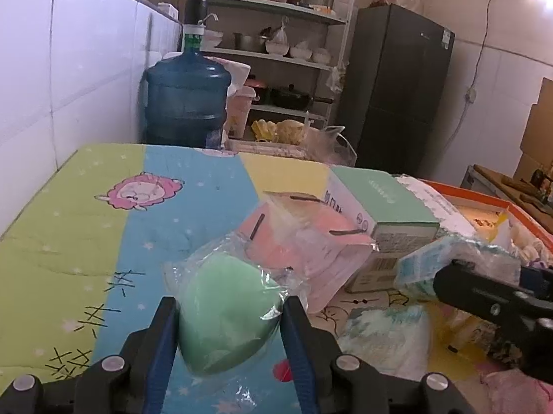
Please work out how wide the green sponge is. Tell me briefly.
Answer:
3.6 centimeters or so.
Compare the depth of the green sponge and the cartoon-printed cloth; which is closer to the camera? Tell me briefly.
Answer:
Closer: the green sponge
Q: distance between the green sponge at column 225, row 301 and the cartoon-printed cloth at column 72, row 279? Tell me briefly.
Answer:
approx 14.3 centimeters
